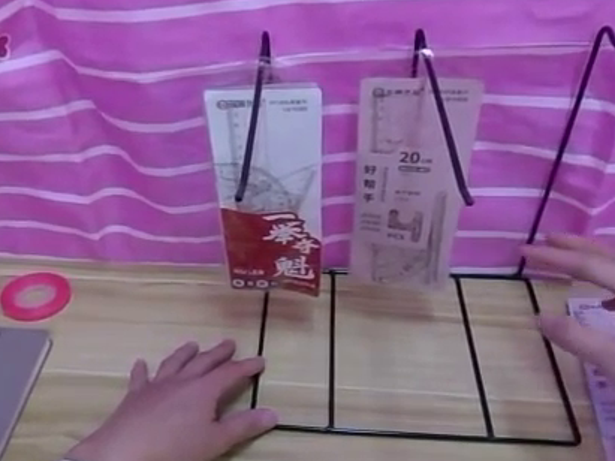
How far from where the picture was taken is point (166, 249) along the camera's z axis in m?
0.700

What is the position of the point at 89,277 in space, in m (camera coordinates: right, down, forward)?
(-0.224, 0.053, 0.693)

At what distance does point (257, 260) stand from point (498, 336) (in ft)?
0.757

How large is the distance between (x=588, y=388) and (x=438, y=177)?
0.234 meters

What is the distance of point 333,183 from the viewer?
629 mm

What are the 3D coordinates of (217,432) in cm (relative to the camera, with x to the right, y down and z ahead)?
(-6.6, 16.4, 49.7)

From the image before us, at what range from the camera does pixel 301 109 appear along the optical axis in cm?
49.5

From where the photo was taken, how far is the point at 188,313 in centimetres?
65.5

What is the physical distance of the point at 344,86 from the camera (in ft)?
1.807

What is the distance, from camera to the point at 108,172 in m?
0.638

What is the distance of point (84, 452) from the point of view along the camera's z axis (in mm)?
448

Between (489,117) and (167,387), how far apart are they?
351 mm

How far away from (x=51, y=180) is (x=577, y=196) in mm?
466

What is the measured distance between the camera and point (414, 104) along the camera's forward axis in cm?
51.0

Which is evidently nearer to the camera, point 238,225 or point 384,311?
point 238,225

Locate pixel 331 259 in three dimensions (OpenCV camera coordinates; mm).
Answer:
(23, 33, 718)

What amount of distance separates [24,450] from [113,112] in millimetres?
319

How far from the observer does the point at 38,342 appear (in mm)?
607

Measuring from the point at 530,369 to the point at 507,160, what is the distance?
0.657 ft
